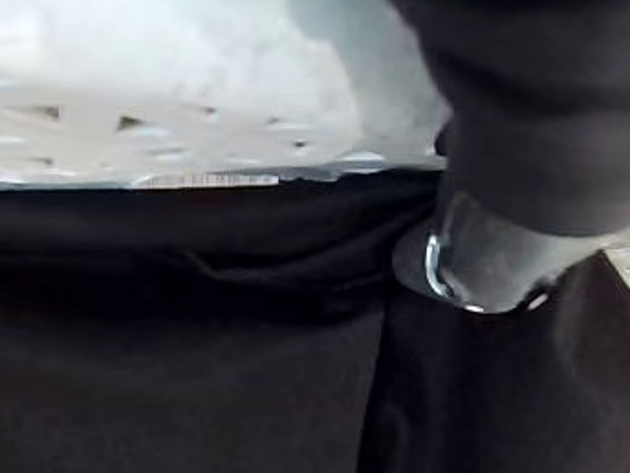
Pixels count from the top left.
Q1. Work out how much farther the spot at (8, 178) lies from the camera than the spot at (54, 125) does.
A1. Estimated 1.0 in.

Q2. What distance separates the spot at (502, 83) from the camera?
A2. Depth: 2.3 in.

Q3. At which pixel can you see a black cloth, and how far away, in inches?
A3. (24, 422), 5.2 in

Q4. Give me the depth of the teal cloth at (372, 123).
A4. I can't see the teal cloth here.

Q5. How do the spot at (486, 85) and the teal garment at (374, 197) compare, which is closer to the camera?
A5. I don't see the teal garment anywhere in the frame.

